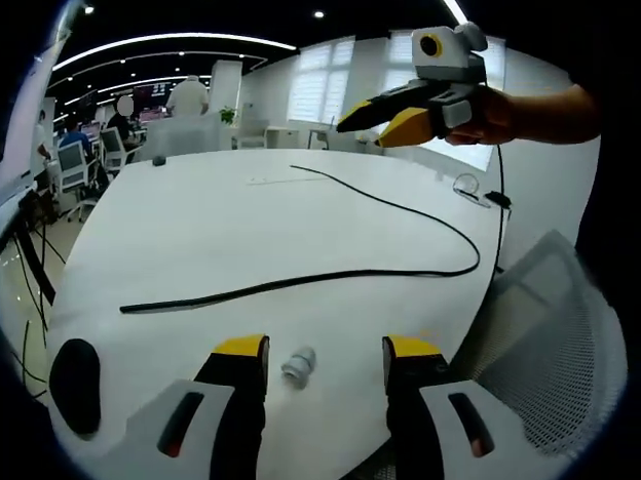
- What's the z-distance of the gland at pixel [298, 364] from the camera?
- Estimated at 15 cm.
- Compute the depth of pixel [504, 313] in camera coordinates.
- It's roughly 24 cm from the lens.
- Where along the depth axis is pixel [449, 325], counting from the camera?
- That's 23 cm.
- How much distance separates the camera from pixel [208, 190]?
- Close to 50 cm.
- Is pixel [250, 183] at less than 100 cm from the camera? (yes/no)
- Yes
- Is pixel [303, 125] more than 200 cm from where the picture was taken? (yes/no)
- Yes
